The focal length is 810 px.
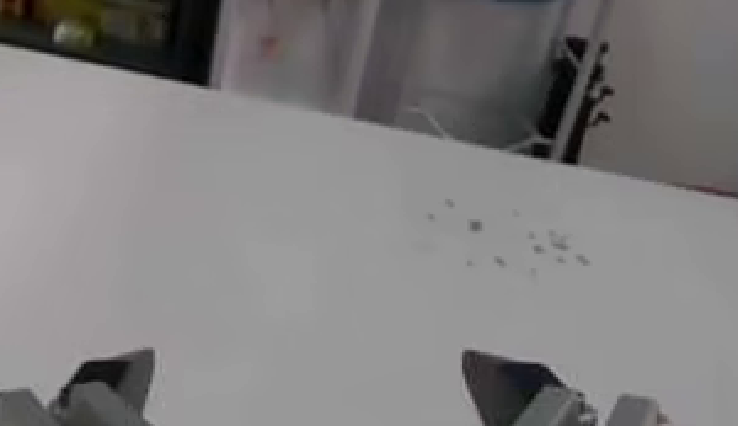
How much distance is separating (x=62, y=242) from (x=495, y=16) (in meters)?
1.677

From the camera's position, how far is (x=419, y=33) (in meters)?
1.961

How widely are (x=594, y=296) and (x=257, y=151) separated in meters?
0.240

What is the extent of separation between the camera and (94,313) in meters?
0.361

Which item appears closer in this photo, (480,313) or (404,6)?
(480,313)

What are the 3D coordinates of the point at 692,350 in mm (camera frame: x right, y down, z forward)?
(174, 74, 466)

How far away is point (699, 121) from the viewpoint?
207.5cm

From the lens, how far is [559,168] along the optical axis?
0.673 m

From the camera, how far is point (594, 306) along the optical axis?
48.4cm

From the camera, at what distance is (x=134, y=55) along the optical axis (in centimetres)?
173.0

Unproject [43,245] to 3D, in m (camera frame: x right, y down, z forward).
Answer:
(-0.168, 0.016, 0.398)

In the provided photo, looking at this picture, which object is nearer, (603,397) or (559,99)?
(603,397)

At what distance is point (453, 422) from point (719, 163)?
1963 millimetres

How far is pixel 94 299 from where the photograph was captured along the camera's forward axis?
1.222 ft

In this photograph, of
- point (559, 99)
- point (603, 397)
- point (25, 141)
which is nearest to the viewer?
point (603, 397)

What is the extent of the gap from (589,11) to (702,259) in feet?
4.703

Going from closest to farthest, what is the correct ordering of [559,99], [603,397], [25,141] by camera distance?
[603,397]
[25,141]
[559,99]

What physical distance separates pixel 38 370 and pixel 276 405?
10.0 centimetres

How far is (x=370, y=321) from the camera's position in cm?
41.4

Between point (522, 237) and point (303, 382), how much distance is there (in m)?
0.232

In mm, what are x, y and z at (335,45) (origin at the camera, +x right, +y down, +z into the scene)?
(-70, -334, 1595)

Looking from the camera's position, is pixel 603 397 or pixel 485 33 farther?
pixel 485 33

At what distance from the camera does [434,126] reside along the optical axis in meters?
2.031
